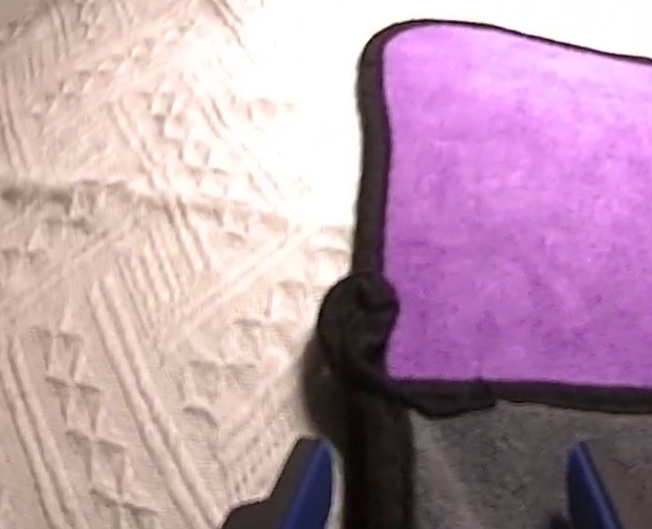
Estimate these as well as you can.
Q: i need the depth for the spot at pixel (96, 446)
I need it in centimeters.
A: 13 centimeters
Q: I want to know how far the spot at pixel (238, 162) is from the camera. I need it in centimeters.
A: 20 centimeters
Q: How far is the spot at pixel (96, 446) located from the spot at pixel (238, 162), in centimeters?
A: 10 centimeters
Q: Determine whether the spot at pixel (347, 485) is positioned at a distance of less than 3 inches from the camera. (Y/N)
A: N
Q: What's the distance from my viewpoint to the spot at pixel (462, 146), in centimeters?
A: 21 centimeters
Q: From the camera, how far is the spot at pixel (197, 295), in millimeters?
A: 163 millimeters
